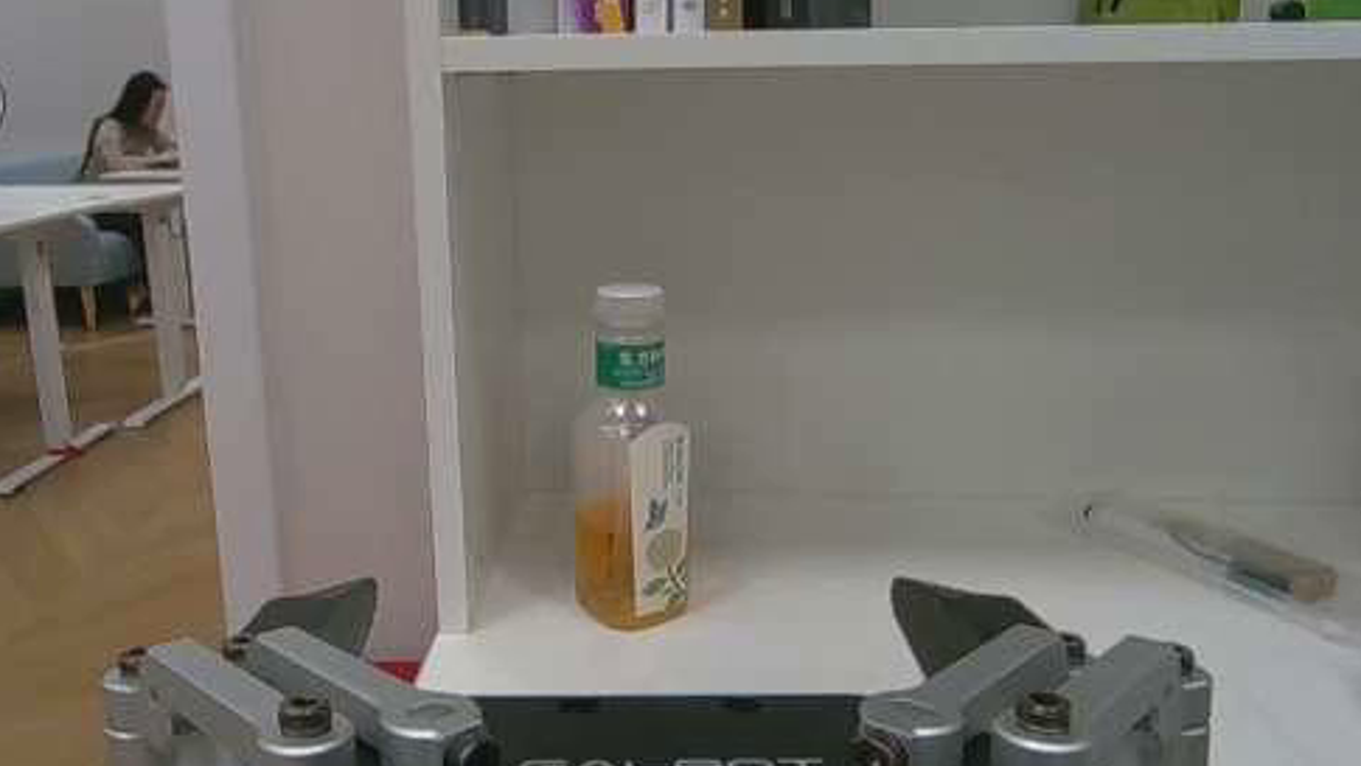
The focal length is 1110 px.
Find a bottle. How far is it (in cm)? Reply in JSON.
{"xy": [627, 455], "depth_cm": 63.4}
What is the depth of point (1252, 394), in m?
0.822
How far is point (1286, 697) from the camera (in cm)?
57.9
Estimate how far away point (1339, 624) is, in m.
0.643
